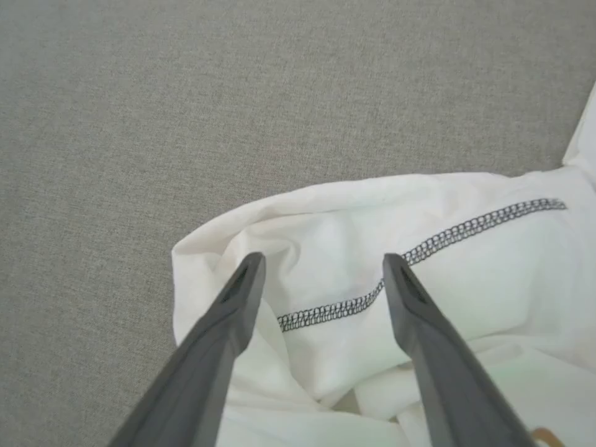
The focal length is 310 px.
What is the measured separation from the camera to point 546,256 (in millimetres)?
118

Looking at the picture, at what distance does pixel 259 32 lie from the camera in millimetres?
228

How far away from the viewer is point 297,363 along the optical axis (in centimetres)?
14.6

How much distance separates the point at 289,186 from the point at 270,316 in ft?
0.23

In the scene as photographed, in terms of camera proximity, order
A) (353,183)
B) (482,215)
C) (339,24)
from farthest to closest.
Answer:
(339,24) > (353,183) > (482,215)

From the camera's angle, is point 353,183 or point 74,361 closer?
point 353,183

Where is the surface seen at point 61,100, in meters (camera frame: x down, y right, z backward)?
(-0.090, -0.174, -0.234)

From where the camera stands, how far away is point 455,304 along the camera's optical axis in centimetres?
12.3

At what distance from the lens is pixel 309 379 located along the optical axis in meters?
0.14

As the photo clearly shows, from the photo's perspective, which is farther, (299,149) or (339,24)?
(339,24)

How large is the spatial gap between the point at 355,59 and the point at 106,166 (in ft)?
0.58

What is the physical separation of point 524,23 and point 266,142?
7.91 inches

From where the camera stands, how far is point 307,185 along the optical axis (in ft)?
0.56

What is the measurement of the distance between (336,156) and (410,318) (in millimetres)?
116

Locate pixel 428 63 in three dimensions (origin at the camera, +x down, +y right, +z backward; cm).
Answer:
(-10.5, 8.5, -19.2)

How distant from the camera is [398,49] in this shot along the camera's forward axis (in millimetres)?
200

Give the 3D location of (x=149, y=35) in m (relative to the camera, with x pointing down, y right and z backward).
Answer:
(-0.150, -0.118, -0.249)

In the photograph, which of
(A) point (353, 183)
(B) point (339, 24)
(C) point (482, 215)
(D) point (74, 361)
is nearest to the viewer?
(C) point (482, 215)

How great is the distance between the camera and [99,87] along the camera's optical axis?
9.14 inches

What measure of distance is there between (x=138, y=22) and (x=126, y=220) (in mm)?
185

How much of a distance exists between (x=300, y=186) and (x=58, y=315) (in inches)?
6.17

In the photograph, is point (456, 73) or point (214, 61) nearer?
point (456, 73)

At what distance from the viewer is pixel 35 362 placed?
0.595 ft
